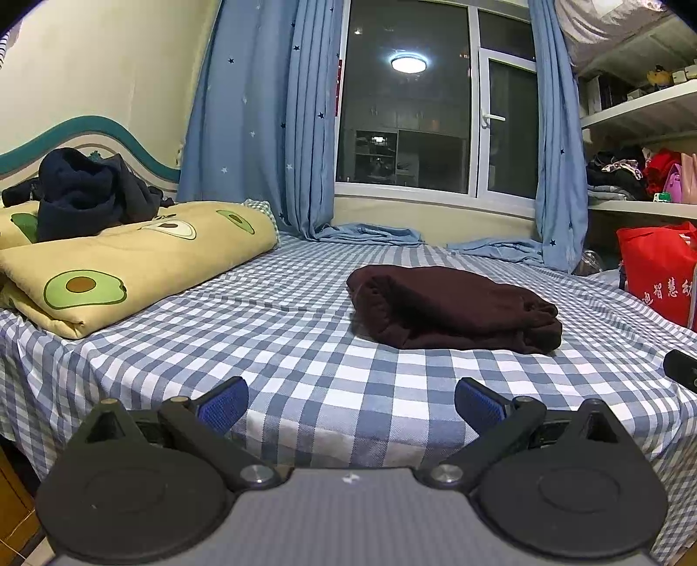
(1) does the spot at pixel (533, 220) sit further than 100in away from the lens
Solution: no
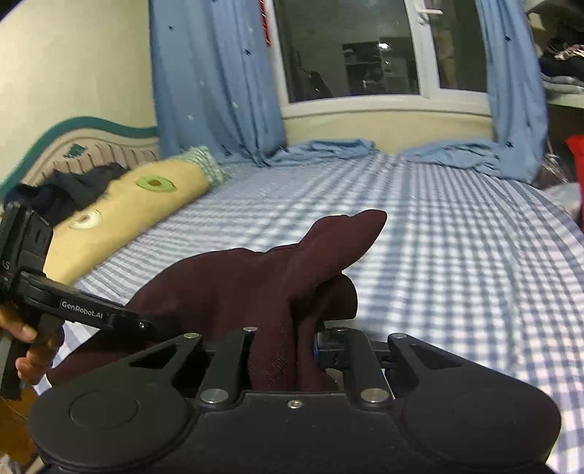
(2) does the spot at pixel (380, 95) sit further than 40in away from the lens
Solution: yes
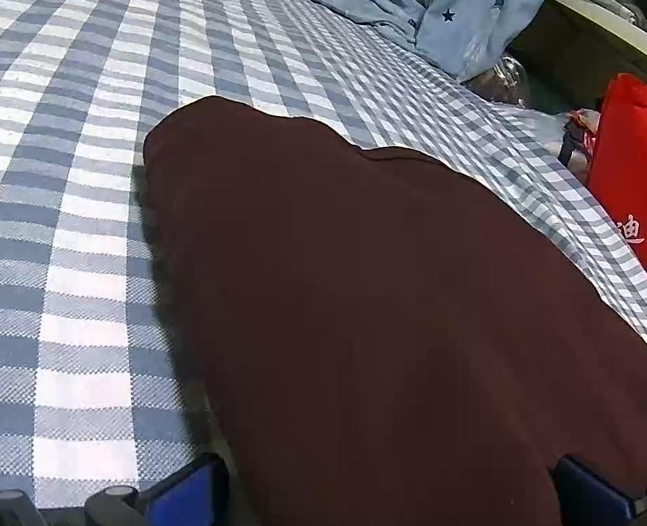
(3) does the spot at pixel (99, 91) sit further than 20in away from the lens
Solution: no
